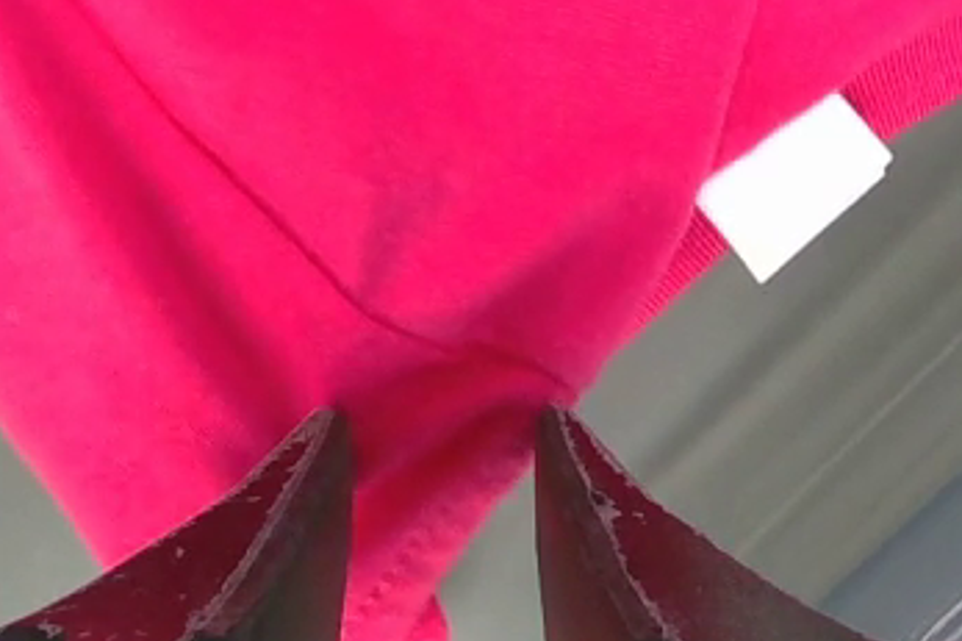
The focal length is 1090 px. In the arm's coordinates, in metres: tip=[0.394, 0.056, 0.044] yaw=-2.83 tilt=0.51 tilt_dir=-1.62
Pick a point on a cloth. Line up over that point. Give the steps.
Cloth: at (275, 1)
Going straight down, the gripper lands at: (433, 408)
Offset right in the picture ≈ -0.019 m
Offset up in the picture ≈ 0.056 m
Picture right, in the arm's axes = (cos(yaw), sin(yaw)) = (cos(-2.83), sin(-2.83)) = (-0.952, -0.307)
Picture up, in the arm's axes = (-sin(yaw), cos(yaw)) = (0.307, -0.952)
Move = offset right * picture right + offset up * picture up = -0.019 * (-0.952, -0.307) + 0.056 * (0.307, -0.952) = (0.035, -0.047) m
Goal = tip + move = (0.394, 0.056) + (0.035, -0.047) = (0.429, 0.009) m
Length of the move = sqrt(0.035^2 + (-0.047)^2) = 0.059 m
Lined up before moving (within 0.02 m)? 0.059 >= 0.02, so no
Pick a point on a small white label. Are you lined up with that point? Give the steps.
Small white label: at (805, 176)
Going straight down, the gripper lands at: (433, 408)
Offset right in the picture ≈ 0.056 m
Offset up in the picture ≈ 0.030 m
Picture right, in the arm's axes = (cos(yaw), sin(yaw)) = (cos(-2.83), sin(-2.83)) = (-0.952, -0.307)
Picture up, in the arm's axes = (-sin(yaw), cos(yaw)) = (0.307, -0.952)
Move = offset right * picture right + offset up * picture up = 0.056 * (-0.952, -0.307) + 0.030 * (0.307, -0.952) = (-0.044, -0.046) m
Goal = tip + move = (0.394, 0.056) + (-0.044, -0.046) = (0.350, 0.010) m
Length of the move = sqrt((-0.044)^2 + (-0.046)^2) = 0.064 m
Lined up (within 0.02 m)? 0.064 >= 0.02, so no
